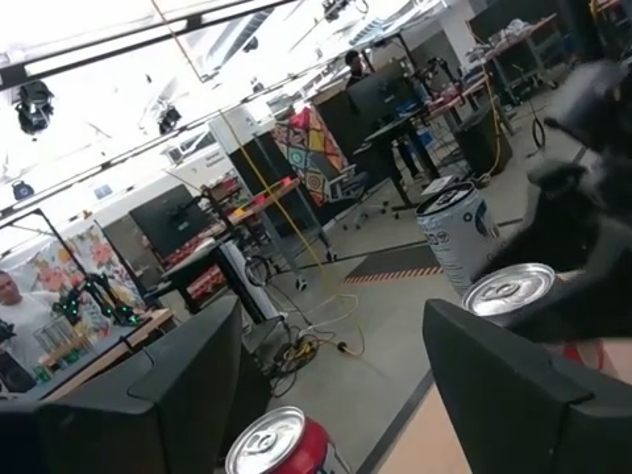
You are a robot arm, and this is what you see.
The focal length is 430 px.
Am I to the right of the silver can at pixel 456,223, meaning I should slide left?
No
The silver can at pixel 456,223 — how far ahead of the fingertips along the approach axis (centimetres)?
23.4 centimetres
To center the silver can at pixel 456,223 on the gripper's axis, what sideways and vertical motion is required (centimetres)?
Right by 12.0 centimetres, down by 4.9 centimetres
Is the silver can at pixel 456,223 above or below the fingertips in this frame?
Above
